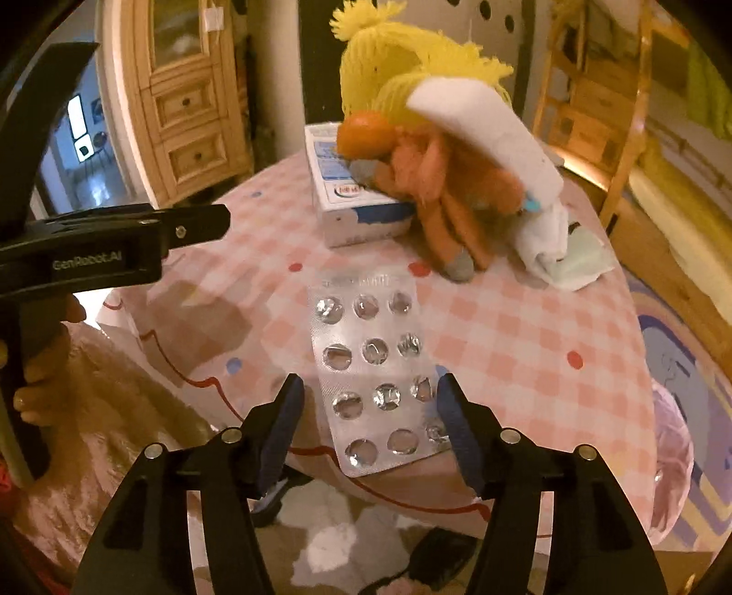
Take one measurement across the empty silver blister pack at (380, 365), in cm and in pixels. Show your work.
Actual span ≈ 5.5 cm
Endpoints: (319, 378), (430, 356)
Span in pixels = √((430 − 319)² + (378 − 356)²) = 113 px
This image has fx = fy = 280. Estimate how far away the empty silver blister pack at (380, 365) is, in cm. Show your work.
Distance = focal length × actual span / span in pixels = 280 × 5.5 / 113 = 13.6 cm
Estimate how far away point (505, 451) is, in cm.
6.8
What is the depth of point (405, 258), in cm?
19.0
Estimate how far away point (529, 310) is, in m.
0.160
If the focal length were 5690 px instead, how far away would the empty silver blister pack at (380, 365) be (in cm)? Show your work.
Distance = focal length × actual span / span in pixels = 5690 × 5.5 / 113 = 276.9 cm
